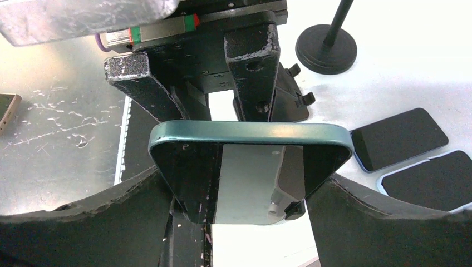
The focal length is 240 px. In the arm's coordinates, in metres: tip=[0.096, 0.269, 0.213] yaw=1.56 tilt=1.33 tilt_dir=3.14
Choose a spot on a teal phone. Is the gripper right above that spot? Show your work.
Teal phone: at (243, 169)
Spot straight below the gripper: (240, 210)
Offset right in the image ≈ 0.004 m
Offset up in the image ≈ -0.021 m (measured parallel to the ground, though from here the point appears above the landing spot)
Image right, in the arm's axes = (cos(yaw), sin(yaw)) = (cos(1.56), sin(1.56)) = (0.011, 1.000)
Image up, in the arm's axes = (-sin(yaw), cos(yaw)) = (-1.000, 0.011)
Move = offset right * image right + offset up * image up = 0.004 * (0.011, 1.000) + (-0.021) * (-1.000, 0.011) = (0.021, 0.004) m
New position = tip + move = (0.096, 0.269) + (0.021, 0.004) = (0.117, 0.273) m
Length of the move = sqrt(0.021^2 + 0.004^2) = 0.021 m
Lined up (within 0.02 m)? 0.021 >= 0.02, so no
